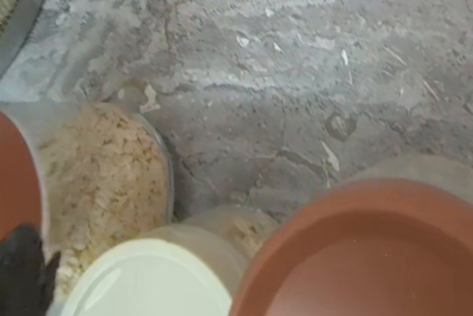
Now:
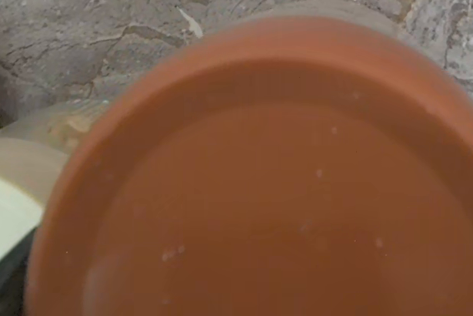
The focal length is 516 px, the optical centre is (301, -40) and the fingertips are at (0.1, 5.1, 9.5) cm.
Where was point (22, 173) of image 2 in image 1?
[211, 257]
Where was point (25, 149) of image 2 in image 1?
[209, 238]
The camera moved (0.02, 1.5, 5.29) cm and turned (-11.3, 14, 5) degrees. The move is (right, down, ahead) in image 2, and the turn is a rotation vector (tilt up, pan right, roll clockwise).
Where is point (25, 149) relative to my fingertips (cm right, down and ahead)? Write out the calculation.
Match in image 1: (209, 238)
Lens distortion: small
Without the rotation = (209, 238) rotated by (11.3, -14, -5) degrees = (105, 143)
Parallax in x = 105 - 25 = 80 px
Pixels from centre = 105 - 301 = -196 px
Depth = (focal length * move right - pixels from centre * move ahead) / parallax = (516 * 0.02 - (-196) * 5.29) / 80 = (10.32 - (-1036.84)) / 80 = 1047.16 / 80 = 13.1 cm
Right of the camera ≈ -7.0 cm
Down from the camera ≈ 4.5 cm
From the fingertips = (right, down, depth) - fingertips = (-7.0, 4.5, 13.1) - (0.1, 5.1, 9.5) = (-7.1, -0.6, 3.6) cm
Is that point where the fingertips would close? no
